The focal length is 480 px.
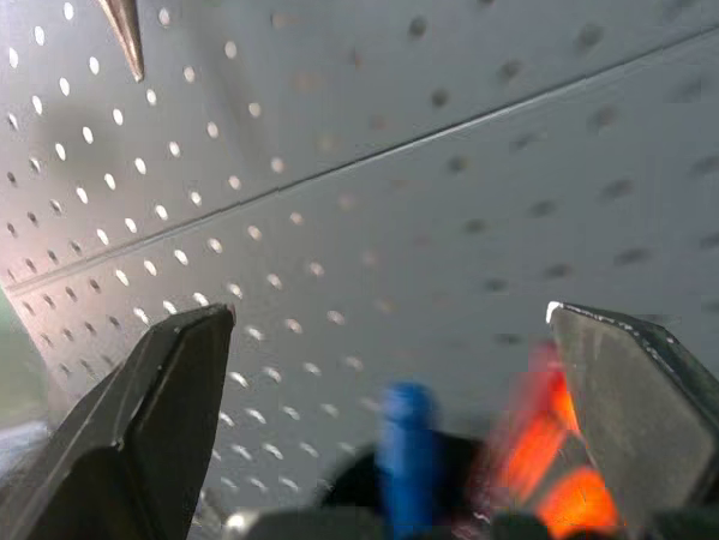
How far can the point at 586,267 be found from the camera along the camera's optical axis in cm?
17.1

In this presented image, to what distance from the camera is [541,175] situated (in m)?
0.166

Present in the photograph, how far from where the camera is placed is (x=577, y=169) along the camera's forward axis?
0.161m

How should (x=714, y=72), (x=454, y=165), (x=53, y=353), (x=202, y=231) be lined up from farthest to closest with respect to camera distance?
(x=53, y=353), (x=202, y=231), (x=454, y=165), (x=714, y=72)

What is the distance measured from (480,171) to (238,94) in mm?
106

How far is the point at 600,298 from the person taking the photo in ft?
0.568

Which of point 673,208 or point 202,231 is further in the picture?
point 202,231

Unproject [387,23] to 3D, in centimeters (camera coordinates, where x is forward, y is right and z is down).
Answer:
(17.0, 1.0, -8.9)

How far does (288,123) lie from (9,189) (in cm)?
20.9

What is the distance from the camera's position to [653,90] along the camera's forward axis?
0.476 feet

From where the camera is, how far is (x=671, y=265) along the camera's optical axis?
0.160m

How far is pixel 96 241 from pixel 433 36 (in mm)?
217

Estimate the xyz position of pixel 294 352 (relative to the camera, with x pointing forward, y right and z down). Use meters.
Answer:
(0.242, -0.033, 0.042)

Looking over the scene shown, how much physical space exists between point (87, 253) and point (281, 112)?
0.540ft

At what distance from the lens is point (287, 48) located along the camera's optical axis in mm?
186

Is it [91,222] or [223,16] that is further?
[91,222]

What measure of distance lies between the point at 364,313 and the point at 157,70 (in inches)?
5.72

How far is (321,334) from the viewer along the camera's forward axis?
0.231 meters

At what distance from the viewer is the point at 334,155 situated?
0.195 metres

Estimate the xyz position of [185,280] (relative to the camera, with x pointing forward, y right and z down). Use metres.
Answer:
(0.256, -0.095, 0.006)

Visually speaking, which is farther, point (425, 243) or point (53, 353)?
point (53, 353)

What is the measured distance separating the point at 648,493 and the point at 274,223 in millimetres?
177

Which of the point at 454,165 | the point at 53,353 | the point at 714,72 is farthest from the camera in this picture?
the point at 53,353
